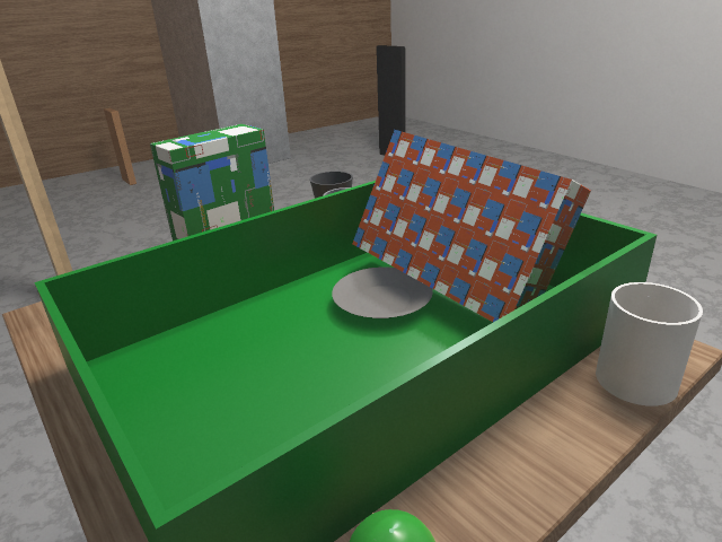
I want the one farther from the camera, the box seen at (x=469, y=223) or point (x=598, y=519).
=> point (x=598, y=519)
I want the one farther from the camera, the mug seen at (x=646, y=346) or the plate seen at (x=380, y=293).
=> plate
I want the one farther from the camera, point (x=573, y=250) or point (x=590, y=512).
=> point (x=590, y=512)
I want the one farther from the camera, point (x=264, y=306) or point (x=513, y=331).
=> point (x=264, y=306)
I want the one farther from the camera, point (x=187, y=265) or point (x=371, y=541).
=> point (x=187, y=265)
